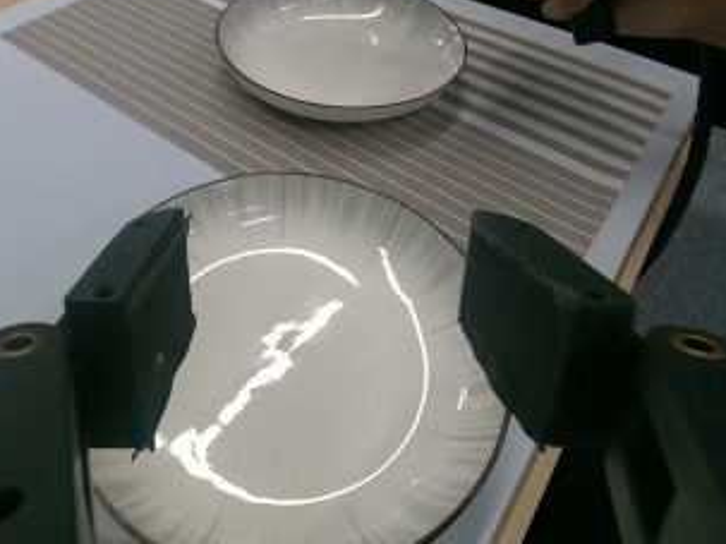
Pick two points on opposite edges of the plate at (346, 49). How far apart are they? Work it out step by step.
True span ≈ 17.5 cm
Edge pixels: (218, 42), (467, 56)
Apparent span = sqrt((467 - 218)^2 + (56 - 42)^2) = 249 px
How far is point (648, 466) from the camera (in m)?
0.066
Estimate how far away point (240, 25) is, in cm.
39.2
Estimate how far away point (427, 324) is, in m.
0.243
